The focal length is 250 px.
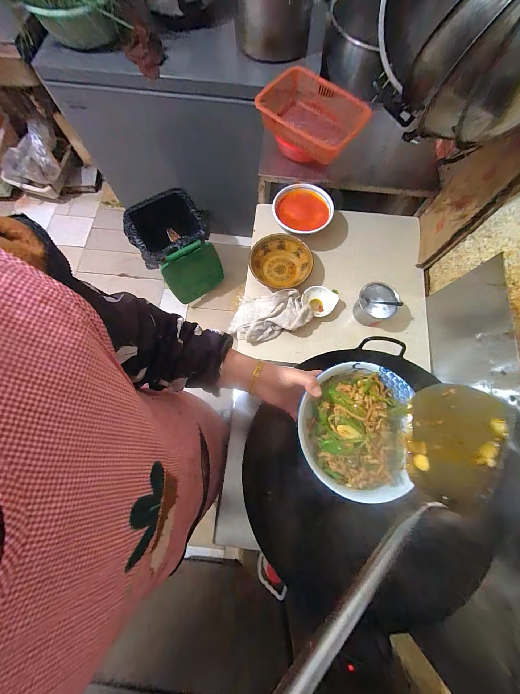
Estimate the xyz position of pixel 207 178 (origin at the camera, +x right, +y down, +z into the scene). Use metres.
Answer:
(-0.267, -0.849, 1.276)

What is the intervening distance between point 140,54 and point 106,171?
2.385ft

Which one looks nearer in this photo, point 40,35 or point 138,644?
point 138,644

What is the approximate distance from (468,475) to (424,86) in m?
0.827

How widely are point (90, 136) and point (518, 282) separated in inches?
67.51

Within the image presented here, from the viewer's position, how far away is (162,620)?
736 millimetres

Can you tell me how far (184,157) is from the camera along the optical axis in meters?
1.177

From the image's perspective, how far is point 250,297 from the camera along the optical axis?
82.0 centimetres

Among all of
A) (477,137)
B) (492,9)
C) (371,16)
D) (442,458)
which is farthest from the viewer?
(371,16)

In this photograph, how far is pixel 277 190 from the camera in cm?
86.7

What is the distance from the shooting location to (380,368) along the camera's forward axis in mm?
402

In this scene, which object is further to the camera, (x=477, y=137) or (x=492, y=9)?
(x=477, y=137)

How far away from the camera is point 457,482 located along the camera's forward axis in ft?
1.973

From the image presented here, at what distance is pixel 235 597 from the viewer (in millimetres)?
809

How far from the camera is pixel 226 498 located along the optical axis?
1.162m

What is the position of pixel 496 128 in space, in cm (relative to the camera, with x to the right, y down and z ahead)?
(40.1, -37.1, 42.9)

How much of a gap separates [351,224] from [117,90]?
0.964 m

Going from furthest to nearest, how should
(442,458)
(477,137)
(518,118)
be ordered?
(442,458) → (477,137) → (518,118)

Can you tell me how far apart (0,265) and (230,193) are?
141.0cm

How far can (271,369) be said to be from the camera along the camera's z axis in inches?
16.22

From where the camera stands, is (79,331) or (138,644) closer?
(79,331)

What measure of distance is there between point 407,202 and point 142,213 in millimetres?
1160

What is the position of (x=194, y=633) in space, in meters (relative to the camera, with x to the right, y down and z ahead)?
(-0.180, 0.791, 0.697)
